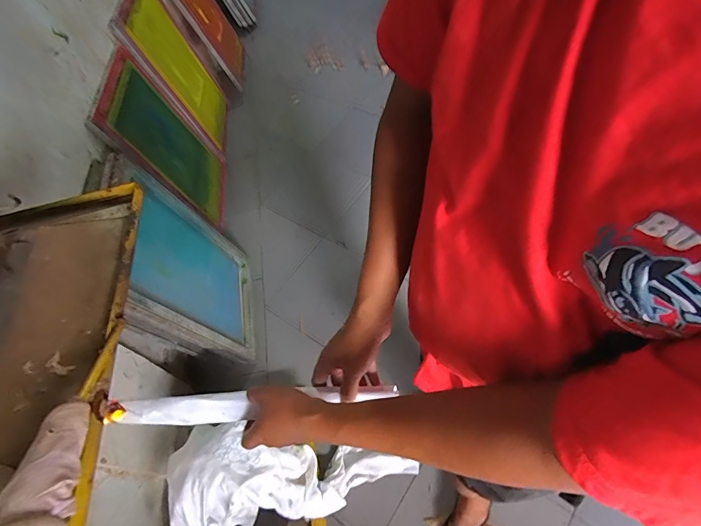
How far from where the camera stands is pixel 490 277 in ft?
0.968

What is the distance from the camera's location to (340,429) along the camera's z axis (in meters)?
0.379

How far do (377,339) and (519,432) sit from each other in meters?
0.205

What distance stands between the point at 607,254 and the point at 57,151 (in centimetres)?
127.4

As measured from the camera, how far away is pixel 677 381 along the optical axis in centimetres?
18.6

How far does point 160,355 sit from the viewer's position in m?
1.312

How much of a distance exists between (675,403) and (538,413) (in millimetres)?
96

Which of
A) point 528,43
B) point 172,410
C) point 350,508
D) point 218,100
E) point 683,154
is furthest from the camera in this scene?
point 218,100

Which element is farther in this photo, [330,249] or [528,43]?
[330,249]

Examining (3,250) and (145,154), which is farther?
(145,154)

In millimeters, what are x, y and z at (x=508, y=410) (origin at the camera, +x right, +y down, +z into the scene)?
(118, 110, 291)

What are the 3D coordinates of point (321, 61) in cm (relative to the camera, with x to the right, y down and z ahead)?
(-17.5, -122.8, 236.4)

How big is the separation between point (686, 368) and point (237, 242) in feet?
5.590

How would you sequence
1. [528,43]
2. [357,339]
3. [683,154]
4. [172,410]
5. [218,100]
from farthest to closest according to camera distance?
[218,100] → [172,410] → [357,339] → [528,43] → [683,154]

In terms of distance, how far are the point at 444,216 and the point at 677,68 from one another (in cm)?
17.9

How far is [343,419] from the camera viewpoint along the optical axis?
15.07 inches

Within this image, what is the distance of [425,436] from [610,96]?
270mm

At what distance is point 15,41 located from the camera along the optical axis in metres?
0.964

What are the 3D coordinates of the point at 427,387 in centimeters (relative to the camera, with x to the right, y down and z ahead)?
(10.6, 17.0, 53.1)

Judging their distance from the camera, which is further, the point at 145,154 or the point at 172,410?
the point at 145,154

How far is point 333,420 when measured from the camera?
0.386 m

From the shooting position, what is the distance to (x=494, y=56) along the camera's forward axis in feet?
0.711

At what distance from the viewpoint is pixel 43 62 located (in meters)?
1.059
